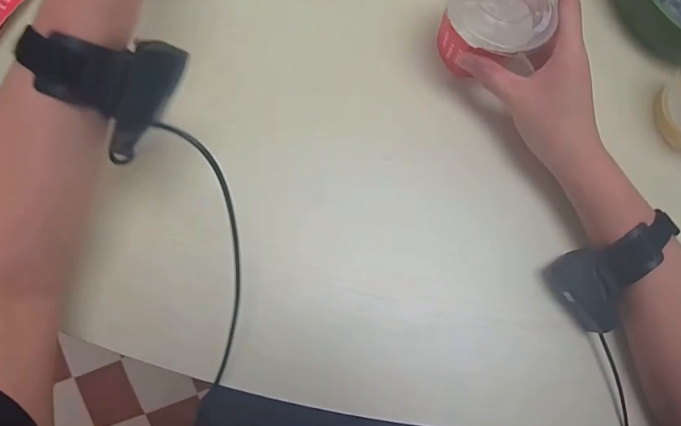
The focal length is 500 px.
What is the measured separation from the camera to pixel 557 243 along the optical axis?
1.255 ft

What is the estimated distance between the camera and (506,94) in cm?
36.0

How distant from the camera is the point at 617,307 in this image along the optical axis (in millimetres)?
341

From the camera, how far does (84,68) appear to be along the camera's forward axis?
0.24 metres

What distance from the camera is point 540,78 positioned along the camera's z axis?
348 mm

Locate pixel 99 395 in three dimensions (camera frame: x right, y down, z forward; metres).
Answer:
(-0.518, 0.417, 0.954)

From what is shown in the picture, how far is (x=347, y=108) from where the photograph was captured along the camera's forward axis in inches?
15.58

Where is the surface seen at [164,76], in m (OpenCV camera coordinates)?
(-0.103, -0.079, 0.271)

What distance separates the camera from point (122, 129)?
270 millimetres

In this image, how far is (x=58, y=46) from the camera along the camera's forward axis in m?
0.23

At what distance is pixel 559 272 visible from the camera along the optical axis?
1.211ft

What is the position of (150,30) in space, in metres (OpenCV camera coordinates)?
(-0.173, -0.165, 0.410)
